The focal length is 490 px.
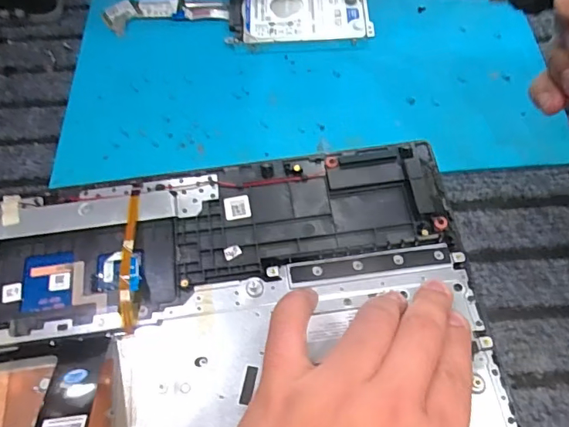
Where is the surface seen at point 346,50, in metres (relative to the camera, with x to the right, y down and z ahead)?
(0.047, -0.124, 0.374)

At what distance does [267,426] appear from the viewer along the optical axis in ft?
0.629

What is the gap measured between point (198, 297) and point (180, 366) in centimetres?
3.9

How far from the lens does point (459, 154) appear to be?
0.325 meters

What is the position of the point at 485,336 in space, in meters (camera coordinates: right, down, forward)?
(0.108, 0.066, 0.263)

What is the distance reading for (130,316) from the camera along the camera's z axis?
0.893 feet

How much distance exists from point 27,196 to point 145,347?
0.446 ft

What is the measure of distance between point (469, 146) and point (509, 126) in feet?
0.108

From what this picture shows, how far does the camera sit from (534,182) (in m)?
0.315

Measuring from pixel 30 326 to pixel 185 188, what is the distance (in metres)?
0.121

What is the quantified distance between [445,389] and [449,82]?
0.752 ft

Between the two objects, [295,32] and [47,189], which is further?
[295,32]

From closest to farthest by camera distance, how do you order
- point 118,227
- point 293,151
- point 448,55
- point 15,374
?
point 15,374 < point 118,227 < point 293,151 < point 448,55

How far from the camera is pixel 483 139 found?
1.085 ft

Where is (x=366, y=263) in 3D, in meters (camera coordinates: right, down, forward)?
(0.048, 0.030, 0.288)

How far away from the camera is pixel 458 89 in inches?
13.87

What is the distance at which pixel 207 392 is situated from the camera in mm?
257

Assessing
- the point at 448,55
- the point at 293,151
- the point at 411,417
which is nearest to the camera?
the point at 411,417

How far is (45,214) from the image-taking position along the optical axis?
31.3 cm

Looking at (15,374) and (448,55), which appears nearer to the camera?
(15,374)

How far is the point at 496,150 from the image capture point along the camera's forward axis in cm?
32.7

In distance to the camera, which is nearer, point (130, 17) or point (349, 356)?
point (349, 356)

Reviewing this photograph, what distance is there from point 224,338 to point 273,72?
0.662 ft
